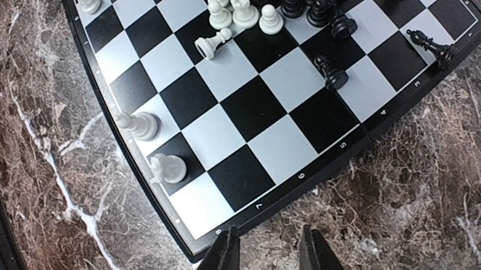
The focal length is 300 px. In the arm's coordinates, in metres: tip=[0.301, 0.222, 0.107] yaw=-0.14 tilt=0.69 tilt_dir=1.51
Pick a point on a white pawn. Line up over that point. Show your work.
White pawn: at (89, 1)
Going straight down, the gripper lands at: (279, 209)
Gap right in the picture ≈ -0.154 m
Gap up in the picture ≈ 0.152 m
Picture right, in the arm's axes = (cos(yaw), sin(yaw)) = (cos(-0.14), sin(-0.14)) = (0.990, -0.140)
Picture up, in the arm's axes = (-sin(yaw), cos(yaw)) = (0.140, 0.990)
Move = gap right × picture right + gap up × picture up = -0.154 × (0.990, -0.140) + 0.152 × (0.140, 0.990) = (-0.131, 0.172) m
Target = tip + move = (0.301, 0.222) + (-0.131, 0.172) = (0.170, 0.394) m
Length of the move = √((-0.131)² + 0.172²) = 0.216 m
Already lined up (within 0.02 m)? 0.216 ≥ 0.02, so no
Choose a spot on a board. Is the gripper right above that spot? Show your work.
Board: at (253, 119)
Going straight down, the gripper lands at: (279, 209)
Gap right in the picture ≈ -0.016 m
Gap up in the picture ≈ 0.055 m
Picture right, in the arm's axes = (cos(yaw), sin(yaw)) = (cos(-0.14), sin(-0.14)) = (0.990, -0.140)
Picture up, in the arm's axes = (-sin(yaw), cos(yaw)) = (0.140, 0.990)
Move = gap right × picture right + gap up × picture up = -0.016 × (0.990, -0.140) + 0.055 × (0.140, 0.990) = (-0.008, 0.057) m
Target = tip + move = (0.301, 0.222) + (-0.008, 0.057) = (0.293, 0.279) m
Length of the move = √((-0.008)² + 0.057²) = 0.058 m
Lined up (within 0.02 m)? 0.058 ≥ 0.02, so no
